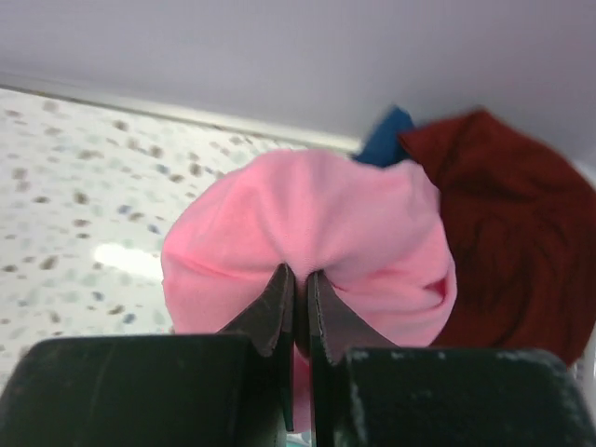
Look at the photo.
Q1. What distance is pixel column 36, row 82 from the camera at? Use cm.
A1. 59.9 centimeters.

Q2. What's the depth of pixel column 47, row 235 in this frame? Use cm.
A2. 53.3 centimeters.

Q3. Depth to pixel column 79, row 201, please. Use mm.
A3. 543 millimeters.

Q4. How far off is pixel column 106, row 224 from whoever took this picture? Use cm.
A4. 53.2 centimeters.

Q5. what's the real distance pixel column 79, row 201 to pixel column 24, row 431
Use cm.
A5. 60.6 centimeters.

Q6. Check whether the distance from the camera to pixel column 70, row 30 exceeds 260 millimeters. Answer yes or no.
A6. Yes.

